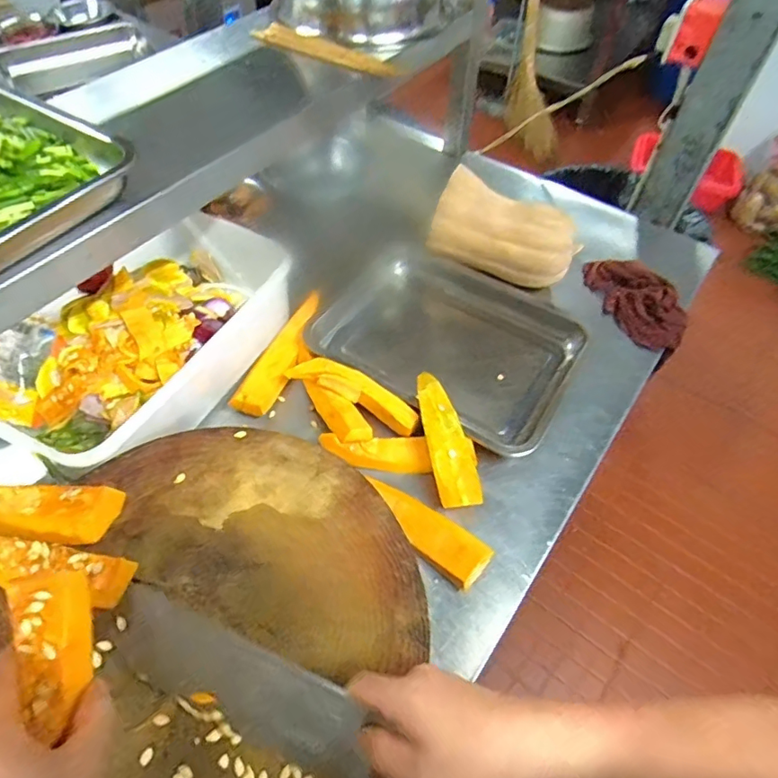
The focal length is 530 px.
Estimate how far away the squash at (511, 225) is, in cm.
78.4
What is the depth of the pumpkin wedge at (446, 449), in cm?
61.6
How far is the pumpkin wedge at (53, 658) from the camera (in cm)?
33.3
